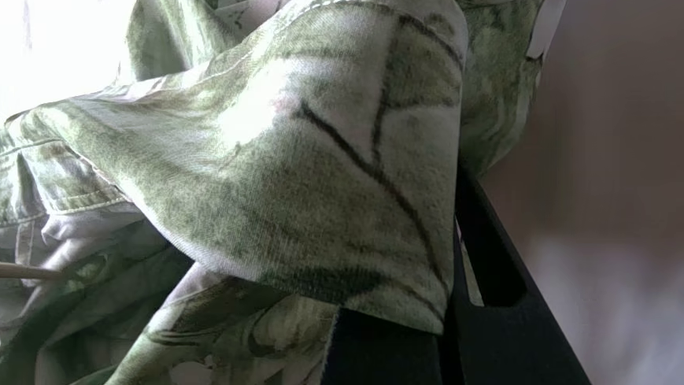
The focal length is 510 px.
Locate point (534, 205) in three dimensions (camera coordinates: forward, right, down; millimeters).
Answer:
(211, 81, 6)

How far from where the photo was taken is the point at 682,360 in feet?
0.639

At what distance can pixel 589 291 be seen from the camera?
20.8 cm

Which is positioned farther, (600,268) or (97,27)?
(97,27)

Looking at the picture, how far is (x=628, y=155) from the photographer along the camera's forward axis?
7.26 inches

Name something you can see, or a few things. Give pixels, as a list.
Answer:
- shirt (312, 160)

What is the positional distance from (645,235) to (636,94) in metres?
0.055

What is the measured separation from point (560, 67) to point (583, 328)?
112 millimetres

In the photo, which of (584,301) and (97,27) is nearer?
(584,301)

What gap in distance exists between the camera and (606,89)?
0.182m

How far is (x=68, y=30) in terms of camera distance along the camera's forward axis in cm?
36.5

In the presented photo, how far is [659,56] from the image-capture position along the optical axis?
169 mm

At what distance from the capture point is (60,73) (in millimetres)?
390

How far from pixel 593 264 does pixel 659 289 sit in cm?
2.5

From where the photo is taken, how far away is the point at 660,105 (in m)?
0.174

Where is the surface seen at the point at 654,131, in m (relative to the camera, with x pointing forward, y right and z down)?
(0.177, 0.114, -0.022)

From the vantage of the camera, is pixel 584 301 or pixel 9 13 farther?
pixel 9 13
